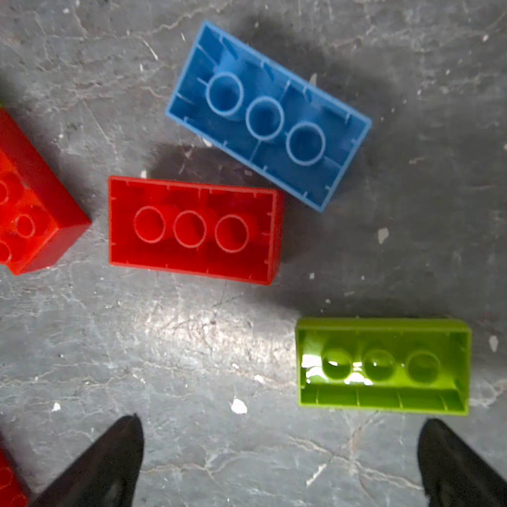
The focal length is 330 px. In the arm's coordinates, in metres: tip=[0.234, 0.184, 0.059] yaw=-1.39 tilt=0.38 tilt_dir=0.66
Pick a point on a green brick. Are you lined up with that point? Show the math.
Green brick: pixel (369, 363)
Spot straight below the gripper: (297, 365)
Gap right in the picture: about 0.029 m
Gap up in the picture: about 0.001 m
Picture right, in the arm's axes = (cos(yaw), sin(yaw)) = (cos(-1.39), sin(-1.39)) = (0.180, -0.984)
Picture up, in the arm's axes = (-sin(yaw), cos(yaw)) = (0.984, 0.180)
Move = gap right * picture right + gap up * picture up = 0.029 * (0.180, -0.984) + 0.001 * (0.984, 0.180) = (0.006, -0.028) m
New position = tip + move = (0.234, 0.184) + (0.006, -0.028) = (0.240, 0.156) m
Length of the move = sqrt(0.006^2 + (-0.028)^2) = 0.029 m
Lined up (within 0.02 m)? 0.029 >= 0.02, so no
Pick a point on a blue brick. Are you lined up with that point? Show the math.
Blue brick: pixel (270, 118)
Spot straight below the gripper: (297, 365)
Gap right in the picture: about -0.008 m
Gap up in the picture: about 0.088 m
Picture right, in the arm's axes = (cos(yaw), sin(yaw)) = (cos(-1.39), sin(-1.39)) = (0.180, -0.984)
Picture up, in the arm's axes = (-sin(yaw), cos(yaw)) = (0.984, 0.180)
Move = gap right * picture right + gap up * picture up = -0.008 * (0.180, -0.984) + 0.088 * (0.984, 0.180) = (0.085, 0.024) m
New position = tip + move = (0.234, 0.184) + (0.085, 0.024) = (0.319, 0.208) m
Length of the move = sqrt(0.085^2 + 0.024^2) = 0.088 m
Lined up (within 0.02 m)? 0.088 >= 0.02, so no
